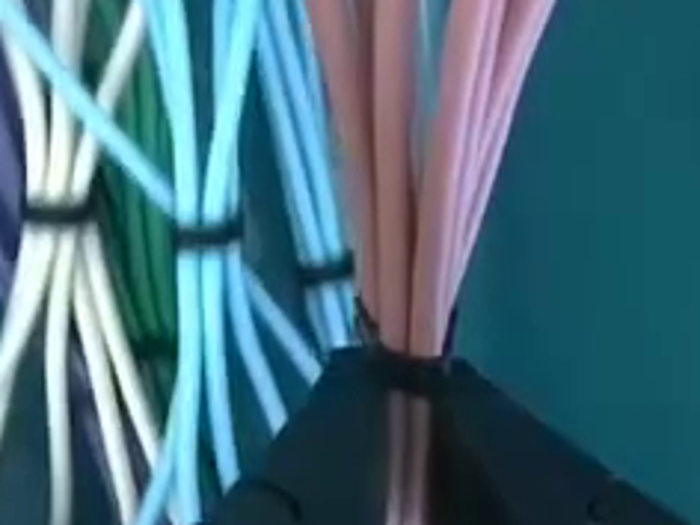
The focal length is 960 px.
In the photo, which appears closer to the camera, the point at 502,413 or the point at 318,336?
the point at 502,413

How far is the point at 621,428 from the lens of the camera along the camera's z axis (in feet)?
0.524

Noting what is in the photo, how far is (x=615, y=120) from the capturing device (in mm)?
153

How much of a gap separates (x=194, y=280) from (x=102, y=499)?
45 mm

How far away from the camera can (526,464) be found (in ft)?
0.256

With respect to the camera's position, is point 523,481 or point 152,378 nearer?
point 523,481

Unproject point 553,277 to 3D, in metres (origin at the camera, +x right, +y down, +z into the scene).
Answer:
(0.035, 0.002, 0.172)

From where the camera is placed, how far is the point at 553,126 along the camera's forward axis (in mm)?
166

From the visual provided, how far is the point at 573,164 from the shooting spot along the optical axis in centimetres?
16.3

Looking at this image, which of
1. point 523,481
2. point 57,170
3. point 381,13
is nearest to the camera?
point 523,481

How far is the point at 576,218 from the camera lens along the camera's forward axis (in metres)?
0.164

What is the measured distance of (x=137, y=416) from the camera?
16.2cm

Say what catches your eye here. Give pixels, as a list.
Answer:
- pink cable (401, 19)

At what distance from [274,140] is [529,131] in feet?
0.149

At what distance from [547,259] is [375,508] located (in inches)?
4.27

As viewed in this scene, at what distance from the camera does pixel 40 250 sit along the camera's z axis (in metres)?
0.156

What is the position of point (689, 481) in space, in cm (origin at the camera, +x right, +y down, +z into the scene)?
(5.0, 3.3, 14.7)

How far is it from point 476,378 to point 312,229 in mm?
79
